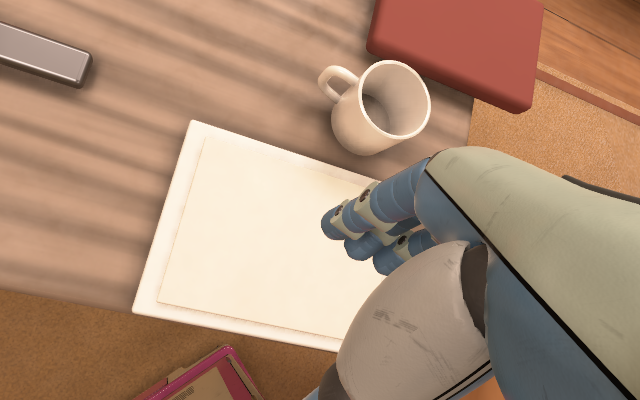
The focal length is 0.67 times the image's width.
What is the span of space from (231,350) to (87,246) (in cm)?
69.3

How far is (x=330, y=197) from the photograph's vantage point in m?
0.51

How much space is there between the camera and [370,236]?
0.592 feet

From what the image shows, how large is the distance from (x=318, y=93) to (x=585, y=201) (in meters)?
0.50

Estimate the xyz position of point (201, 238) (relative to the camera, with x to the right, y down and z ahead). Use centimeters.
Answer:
(-12.4, 4.0, 45.2)

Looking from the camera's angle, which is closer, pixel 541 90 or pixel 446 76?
pixel 446 76

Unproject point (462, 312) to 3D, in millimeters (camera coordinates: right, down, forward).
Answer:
(24, 19, 72)

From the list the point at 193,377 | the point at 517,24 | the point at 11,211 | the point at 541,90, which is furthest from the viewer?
the point at 541,90

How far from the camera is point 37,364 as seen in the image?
3.393ft

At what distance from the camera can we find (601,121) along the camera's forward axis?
1799 millimetres

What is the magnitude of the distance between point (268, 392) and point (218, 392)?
44.8 centimetres

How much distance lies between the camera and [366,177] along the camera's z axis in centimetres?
53.1

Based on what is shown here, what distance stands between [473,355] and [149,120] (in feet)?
1.53

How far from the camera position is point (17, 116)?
430 millimetres

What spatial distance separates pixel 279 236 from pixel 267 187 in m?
0.06

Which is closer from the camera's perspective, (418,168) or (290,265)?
(418,168)

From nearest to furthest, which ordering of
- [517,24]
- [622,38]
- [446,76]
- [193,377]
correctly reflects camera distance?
[446,76], [517,24], [193,377], [622,38]

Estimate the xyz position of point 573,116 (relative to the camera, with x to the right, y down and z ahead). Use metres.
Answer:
(1.024, -0.337, 1.748)

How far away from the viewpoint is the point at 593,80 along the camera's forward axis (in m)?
1.84

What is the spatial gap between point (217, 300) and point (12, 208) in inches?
8.48

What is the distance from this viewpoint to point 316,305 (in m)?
0.48

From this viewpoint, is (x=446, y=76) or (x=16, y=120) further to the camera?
(x=446, y=76)

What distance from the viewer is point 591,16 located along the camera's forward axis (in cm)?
189.2
